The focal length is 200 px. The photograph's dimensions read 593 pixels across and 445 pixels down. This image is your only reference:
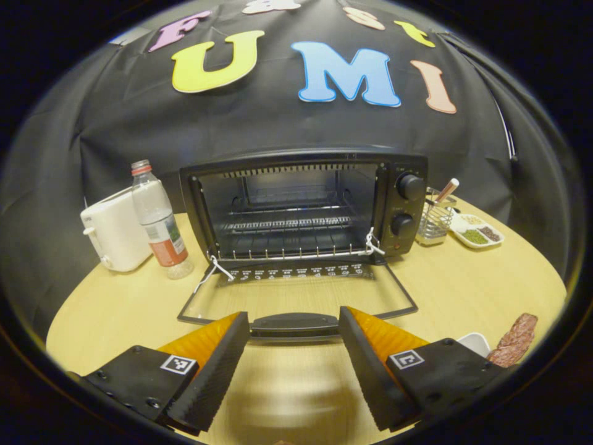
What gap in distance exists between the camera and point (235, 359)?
0.092 metres

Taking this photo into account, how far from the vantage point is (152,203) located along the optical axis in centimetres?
25.0

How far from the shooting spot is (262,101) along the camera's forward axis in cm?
48.3

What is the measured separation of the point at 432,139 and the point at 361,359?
2.606ft

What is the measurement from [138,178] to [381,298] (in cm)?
41.5

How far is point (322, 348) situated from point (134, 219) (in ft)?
1.482

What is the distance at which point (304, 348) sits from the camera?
184mm

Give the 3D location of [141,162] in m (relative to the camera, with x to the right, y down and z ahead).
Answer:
(-0.235, -0.108, 0.220)

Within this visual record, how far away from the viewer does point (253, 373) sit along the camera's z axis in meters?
0.150

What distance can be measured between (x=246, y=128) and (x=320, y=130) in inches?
8.61

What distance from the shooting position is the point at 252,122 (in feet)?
1.670

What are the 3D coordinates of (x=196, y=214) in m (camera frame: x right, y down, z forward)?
(-0.152, -0.014, 0.273)

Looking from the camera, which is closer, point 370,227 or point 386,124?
point 370,227

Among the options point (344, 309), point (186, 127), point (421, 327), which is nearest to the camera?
point (344, 309)

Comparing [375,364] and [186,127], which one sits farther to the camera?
[186,127]

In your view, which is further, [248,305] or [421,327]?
[248,305]

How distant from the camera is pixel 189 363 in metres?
0.057

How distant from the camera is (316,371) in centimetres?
15.2

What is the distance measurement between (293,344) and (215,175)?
0.853 feet

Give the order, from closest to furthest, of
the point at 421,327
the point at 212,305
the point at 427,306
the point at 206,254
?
the point at 421,327 → the point at 427,306 → the point at 212,305 → the point at 206,254

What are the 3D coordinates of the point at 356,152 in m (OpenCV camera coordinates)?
(0.075, -0.099, 0.224)

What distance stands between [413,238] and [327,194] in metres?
0.270

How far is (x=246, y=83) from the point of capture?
17.67 inches
